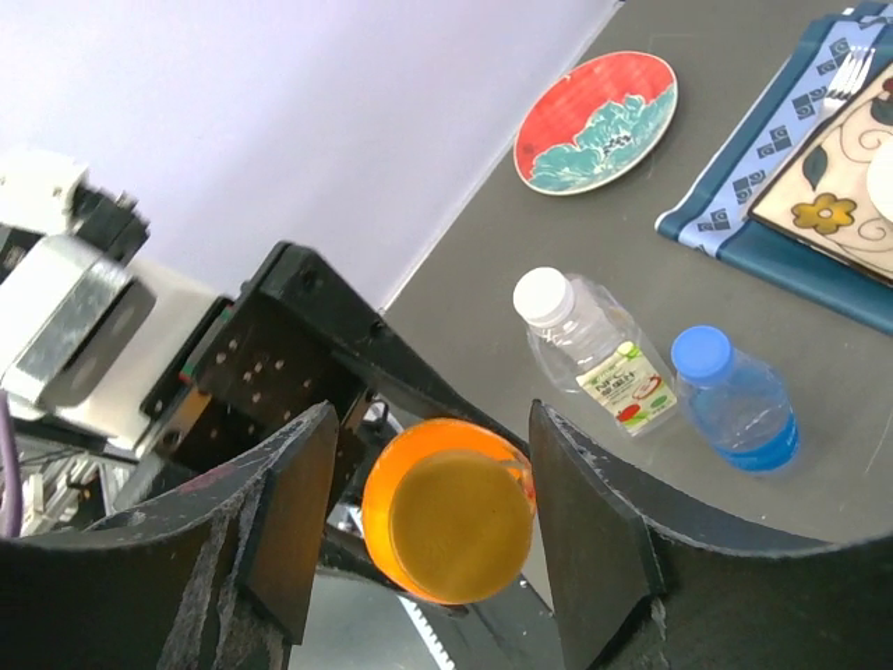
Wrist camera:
Counting pixel columns from the left edge, does the bottle seen at [590, 348] come after the middle column?
Answer:
Yes.
If a pan meant to centre the bottle seen at [590, 348] went the right way but far too far, which edge of the view would the bottle seen at [590, 348] drift toward, left or right?
Answer:
Left.
